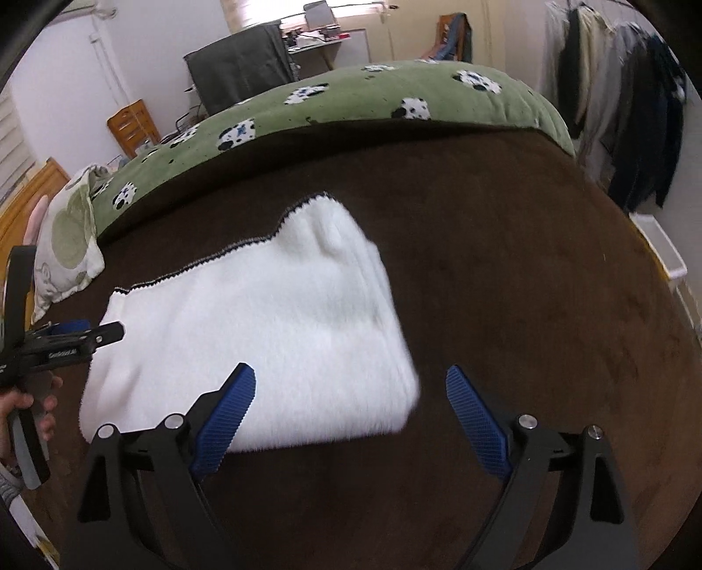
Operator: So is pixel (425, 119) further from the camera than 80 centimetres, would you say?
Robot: No.
